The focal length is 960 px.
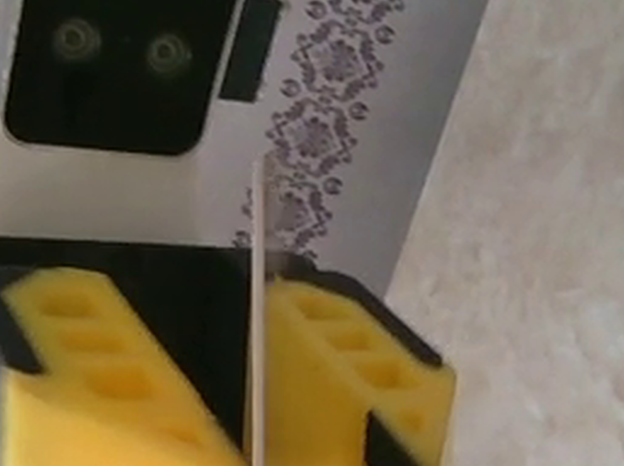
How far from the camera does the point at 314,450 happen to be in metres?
0.151

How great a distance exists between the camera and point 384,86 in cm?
73.5

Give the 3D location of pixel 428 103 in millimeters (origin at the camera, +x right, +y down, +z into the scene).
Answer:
(88, -98, 745)

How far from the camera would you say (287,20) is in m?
0.708

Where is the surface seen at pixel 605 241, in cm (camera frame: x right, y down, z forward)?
(14.0, 0.5, 46.6)

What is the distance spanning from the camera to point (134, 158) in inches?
7.63

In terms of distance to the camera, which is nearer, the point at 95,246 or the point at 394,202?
the point at 95,246

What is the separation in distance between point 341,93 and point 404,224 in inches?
4.51

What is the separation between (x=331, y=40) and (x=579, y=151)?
0.262m

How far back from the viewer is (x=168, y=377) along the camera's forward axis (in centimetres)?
13.7

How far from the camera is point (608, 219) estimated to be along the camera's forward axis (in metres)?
0.469

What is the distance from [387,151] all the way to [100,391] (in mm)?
627

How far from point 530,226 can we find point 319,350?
0.393 meters

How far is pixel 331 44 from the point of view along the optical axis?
0.720m

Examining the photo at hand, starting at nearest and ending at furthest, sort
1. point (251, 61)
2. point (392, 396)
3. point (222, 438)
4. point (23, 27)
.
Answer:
1. point (222, 438)
2. point (392, 396)
3. point (23, 27)
4. point (251, 61)

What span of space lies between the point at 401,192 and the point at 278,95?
0.406ft

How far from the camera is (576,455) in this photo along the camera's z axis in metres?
0.439

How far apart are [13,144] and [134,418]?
0.080 metres

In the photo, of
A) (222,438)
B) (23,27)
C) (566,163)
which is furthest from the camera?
(566,163)

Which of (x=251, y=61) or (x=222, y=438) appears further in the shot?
(x=251, y=61)

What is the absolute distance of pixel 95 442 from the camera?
4.69 inches

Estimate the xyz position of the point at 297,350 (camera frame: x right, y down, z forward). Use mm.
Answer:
(-3, 20, 162)

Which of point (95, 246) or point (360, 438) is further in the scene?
point (95, 246)
